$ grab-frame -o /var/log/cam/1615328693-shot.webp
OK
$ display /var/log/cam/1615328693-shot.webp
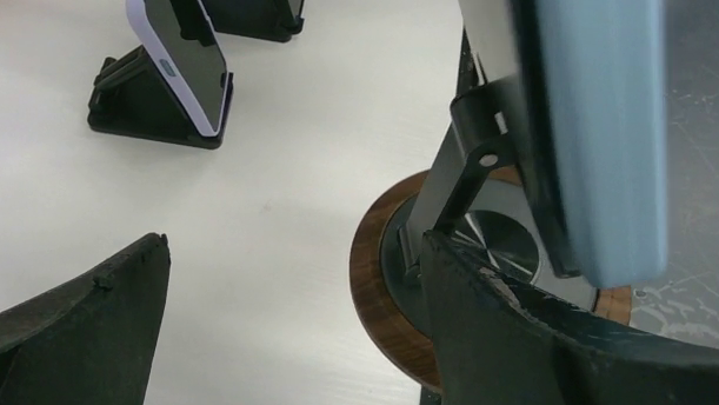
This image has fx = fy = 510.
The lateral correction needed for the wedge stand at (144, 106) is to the left.
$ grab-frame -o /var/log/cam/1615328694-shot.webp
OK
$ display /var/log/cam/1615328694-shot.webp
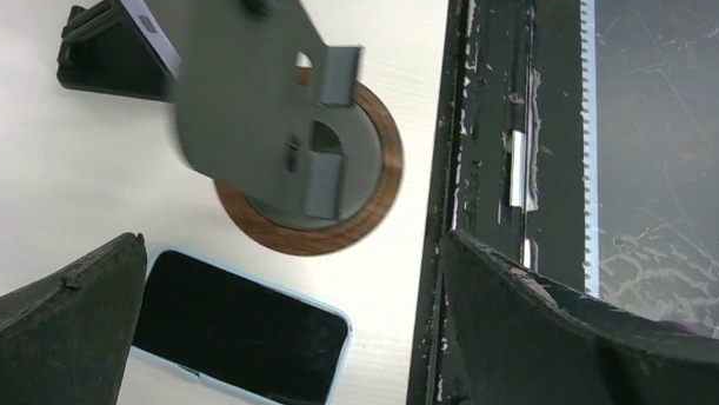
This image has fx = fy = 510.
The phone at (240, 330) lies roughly 22.1 centimetres from the fingertips.
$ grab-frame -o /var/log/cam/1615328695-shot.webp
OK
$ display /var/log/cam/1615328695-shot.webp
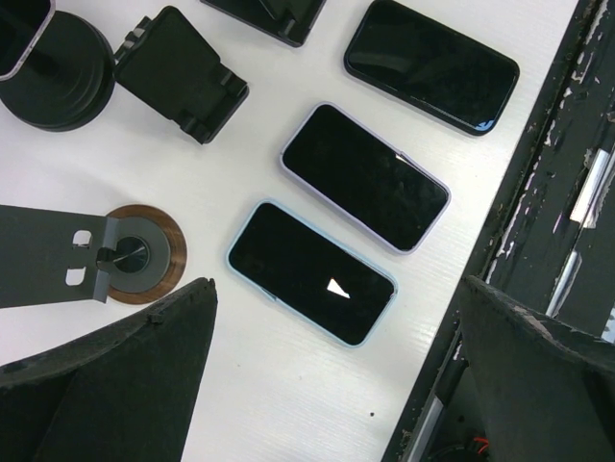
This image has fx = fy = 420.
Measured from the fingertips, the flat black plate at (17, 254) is 24.3 centimetres away.
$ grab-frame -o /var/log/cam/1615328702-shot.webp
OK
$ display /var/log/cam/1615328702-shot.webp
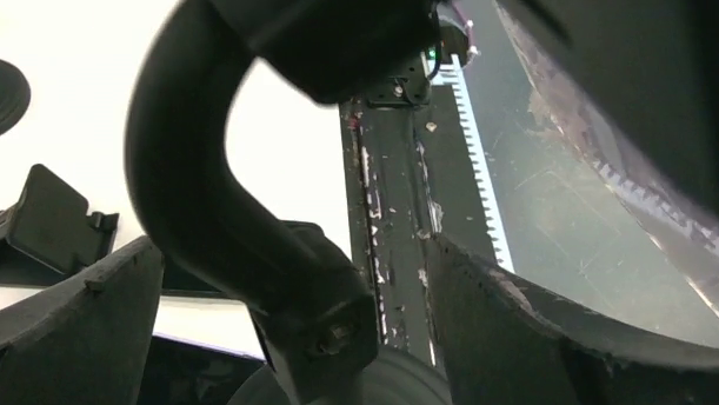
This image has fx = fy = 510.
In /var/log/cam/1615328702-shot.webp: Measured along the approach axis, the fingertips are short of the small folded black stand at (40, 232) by 13.3 centimetres.
